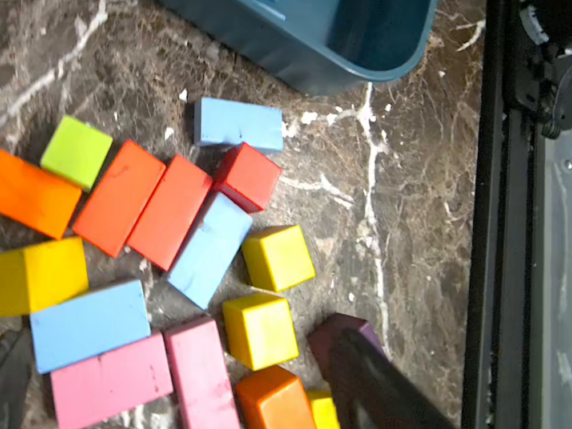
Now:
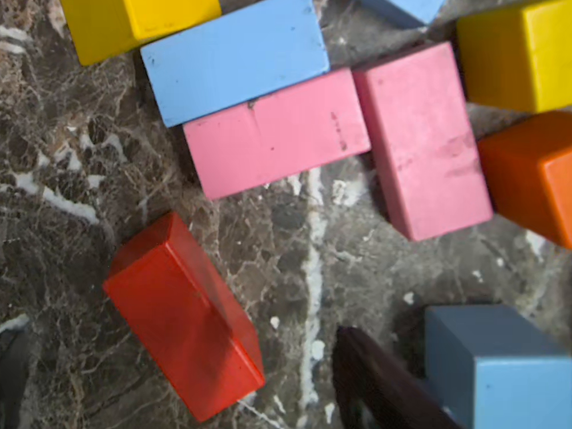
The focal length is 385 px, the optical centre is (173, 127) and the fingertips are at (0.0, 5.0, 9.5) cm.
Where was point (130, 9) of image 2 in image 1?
[30, 292]
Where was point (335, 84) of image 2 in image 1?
[153, 344]
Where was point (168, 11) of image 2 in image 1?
[54, 289]
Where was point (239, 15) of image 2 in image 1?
[99, 294]
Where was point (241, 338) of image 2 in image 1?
out of view
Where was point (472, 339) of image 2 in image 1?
out of view
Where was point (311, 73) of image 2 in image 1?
[139, 336]
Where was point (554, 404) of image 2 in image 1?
out of view
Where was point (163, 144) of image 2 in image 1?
[32, 384]
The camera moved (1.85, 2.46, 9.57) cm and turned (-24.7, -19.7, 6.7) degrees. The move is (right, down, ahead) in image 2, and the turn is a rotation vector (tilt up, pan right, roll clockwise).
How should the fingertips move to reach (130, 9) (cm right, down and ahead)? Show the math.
Same point in image 1: (30, 292)
Lens distortion: small, but non-square pixels can throw off triangulation
Depth by eye ≈ 11.8 cm
Right of the camera ≈ -1.3 cm
Down from the camera ≈ -3.4 cm
Offset = (right, down, depth) − fingertips = (-1.3, -3.4, 11.8) − (0.0, 5.0, 9.5) = (-1.3, -8.4, 2.3) cm
Is that point where the fingertips would close? no
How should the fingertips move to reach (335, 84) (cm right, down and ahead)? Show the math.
Same point in image 1: (153, 344)
Lens distortion: small, but non-square pixels can throw off triangulation
Depth by eye ≈ 12.9 cm
Right of the camera = (x − centre x) × depth / focal length = (335 − 173) × 12.9 / 385 = 5.4 cm
Down from the camera = (y − centre y) × depth / focal length = (84 − 127) × 12.9 / 385 = -1.4 cm
Offset = (right, down, depth) − fingertips = (5.4, -1.4, 12.9) − (0.0, 5.0, 9.5) = (5.4, -6.4, 3.4) cm
Is that point where the fingertips would close? no
